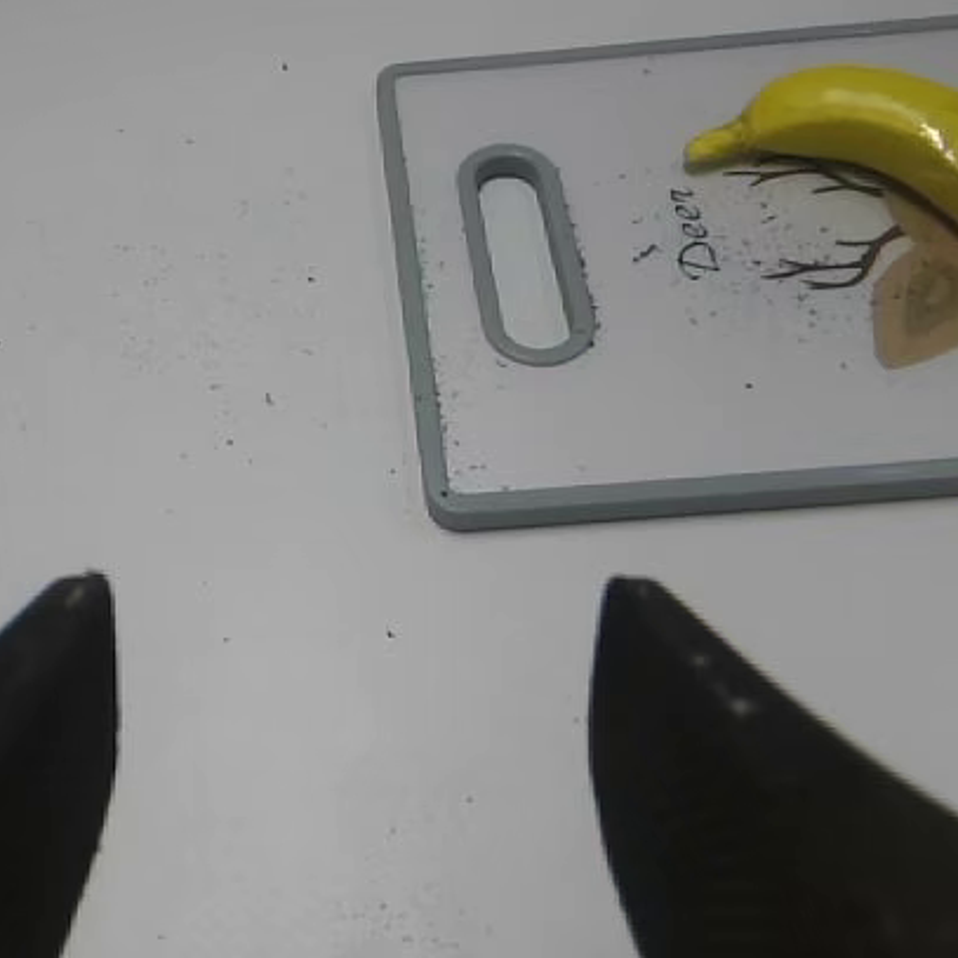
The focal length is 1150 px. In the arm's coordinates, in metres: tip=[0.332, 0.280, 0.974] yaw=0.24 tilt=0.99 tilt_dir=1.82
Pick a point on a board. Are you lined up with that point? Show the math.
Board: at (704, 500)
Spot straight below the gripper: below the image
Offset right in the image: about 0.114 m
Offset up in the image: about 0.138 m
Image right, in the arm's axes = (cos(yaw), sin(yaw)) = (cos(0.24), sin(0.24)) = (0.971, 0.238)
Image up, in the arm's axes = (-sin(yaw), cos(yaw)) = (-0.238, 0.971)
Move = offset right * image right + offset up * image up = 0.114 * (0.971, 0.238) + 0.138 * (-0.238, 0.971) = (0.078, 0.161) m
Goal = tip + move = (0.332, 0.280) + (0.078, 0.161) = (0.410, 0.441) m
Distance to move = sqrt(0.078^2 + 0.161^2) = 0.179 m
Lined up (within 0.02 m)? 0.179 >= 0.02, so no
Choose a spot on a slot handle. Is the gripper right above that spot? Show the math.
Slot handle: at (523, 253)
Spot straight below the gripper: below the image
Offset right in the image: about 0.067 m
Offset up in the image: about 0.247 m
Image right, in the arm's axes = (cos(yaw), sin(yaw)) = (cos(0.24), sin(0.24)) = (0.971, 0.238)
Image up, in the arm's axes = (-sin(yaw), cos(yaw)) = (-0.238, 0.971)
Move = offset right * image right + offset up * image up = 0.067 * (0.971, 0.238) + 0.247 * (-0.238, 0.971) = (0.006, 0.256) m
Goal = tip + move = (0.332, 0.280) + (0.006, 0.256) = (0.338, 0.536) m
Distance to move = sqrt(0.006^2 + 0.256^2) = 0.256 m
Lined up (within 0.02 m)? 0.256 >= 0.02, so no
